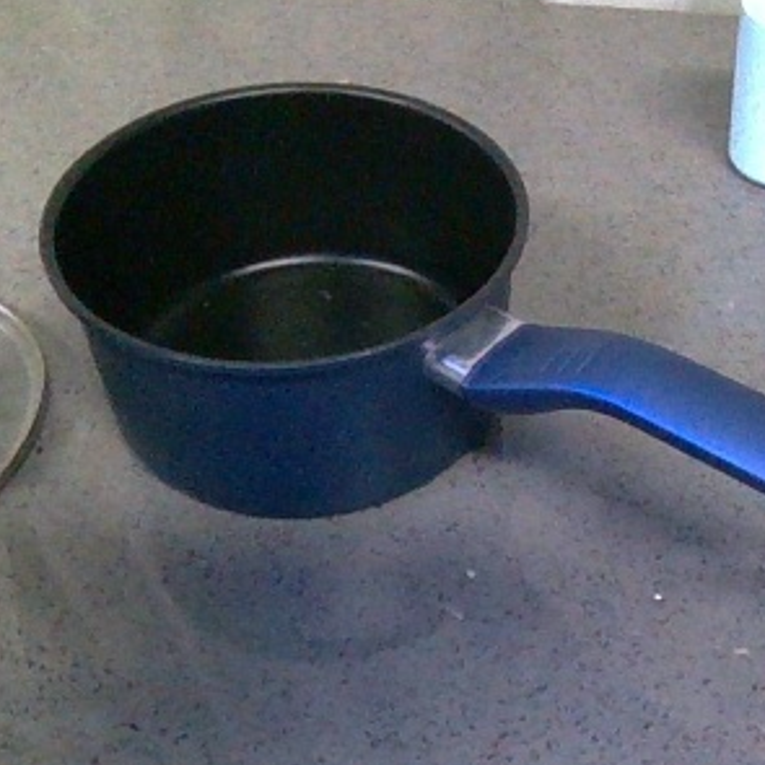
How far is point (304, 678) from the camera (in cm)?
34.4
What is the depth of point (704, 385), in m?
0.30
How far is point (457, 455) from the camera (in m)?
0.39
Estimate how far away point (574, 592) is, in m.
0.36
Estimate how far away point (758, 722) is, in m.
0.34
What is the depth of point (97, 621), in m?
0.36
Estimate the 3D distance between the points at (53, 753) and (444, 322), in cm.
18.9
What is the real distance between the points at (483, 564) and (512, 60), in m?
0.38
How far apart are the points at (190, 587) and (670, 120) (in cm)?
39.0
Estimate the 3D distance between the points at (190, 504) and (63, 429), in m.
0.07
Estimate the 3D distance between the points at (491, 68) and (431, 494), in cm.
34.8
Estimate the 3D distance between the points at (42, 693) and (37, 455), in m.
0.11
